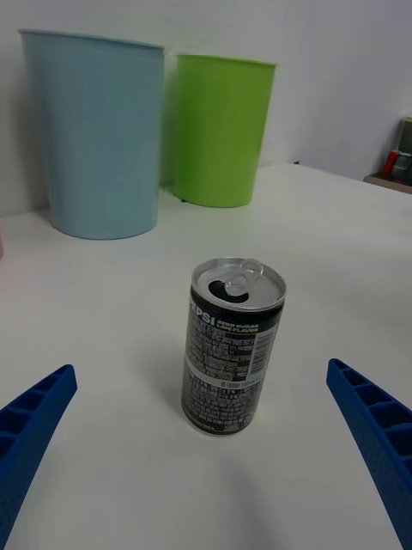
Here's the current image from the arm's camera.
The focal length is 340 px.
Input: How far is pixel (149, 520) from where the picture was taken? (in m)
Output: 0.171 m
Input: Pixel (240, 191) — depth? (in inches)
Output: 23.1 in
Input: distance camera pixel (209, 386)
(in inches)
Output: 7.7 in
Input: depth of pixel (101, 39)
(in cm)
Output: 32.5 cm
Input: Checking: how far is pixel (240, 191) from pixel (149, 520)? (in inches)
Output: 19.9 in
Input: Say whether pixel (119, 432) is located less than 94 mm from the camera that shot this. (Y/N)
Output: N
